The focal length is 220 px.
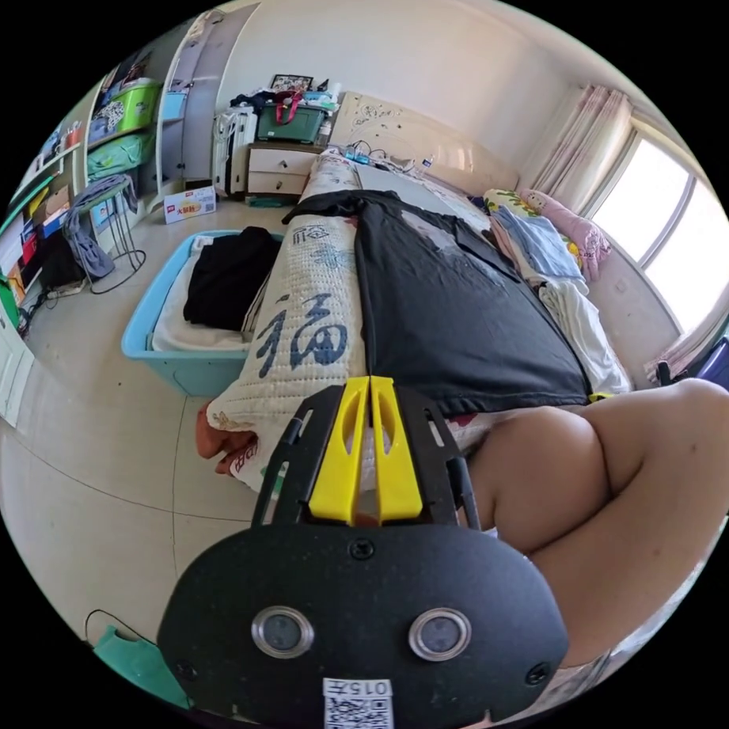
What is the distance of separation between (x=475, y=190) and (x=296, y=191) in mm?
2028

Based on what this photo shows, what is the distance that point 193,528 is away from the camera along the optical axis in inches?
16.70

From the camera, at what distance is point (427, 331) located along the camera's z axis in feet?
0.851

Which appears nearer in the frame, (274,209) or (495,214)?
(495,214)

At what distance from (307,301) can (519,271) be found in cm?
81.9

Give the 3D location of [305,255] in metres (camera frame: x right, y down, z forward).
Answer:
(-0.095, -0.177, 0.329)

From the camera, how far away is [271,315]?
26.1cm

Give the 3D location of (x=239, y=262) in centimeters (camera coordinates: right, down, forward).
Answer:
(-36.5, -30.0, 55.1)

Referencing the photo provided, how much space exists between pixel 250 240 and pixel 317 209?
1.121 ft

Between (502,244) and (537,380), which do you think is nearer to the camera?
(537,380)

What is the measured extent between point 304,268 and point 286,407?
210mm

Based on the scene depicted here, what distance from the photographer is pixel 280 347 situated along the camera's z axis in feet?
0.732

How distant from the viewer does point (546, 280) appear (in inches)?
23.49

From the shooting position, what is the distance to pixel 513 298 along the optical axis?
44.7cm

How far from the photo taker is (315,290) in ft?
0.881

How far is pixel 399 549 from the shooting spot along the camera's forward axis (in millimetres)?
43

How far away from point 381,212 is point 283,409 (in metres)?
0.523

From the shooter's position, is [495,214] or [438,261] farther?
[495,214]

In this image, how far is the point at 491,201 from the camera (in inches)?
60.88

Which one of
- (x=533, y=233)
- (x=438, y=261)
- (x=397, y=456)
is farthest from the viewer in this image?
(x=533, y=233)

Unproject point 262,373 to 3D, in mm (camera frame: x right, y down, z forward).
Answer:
(-104, 8, 213)

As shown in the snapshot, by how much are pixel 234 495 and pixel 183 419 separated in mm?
306

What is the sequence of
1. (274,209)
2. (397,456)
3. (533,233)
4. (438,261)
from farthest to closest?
(274,209)
(533,233)
(438,261)
(397,456)
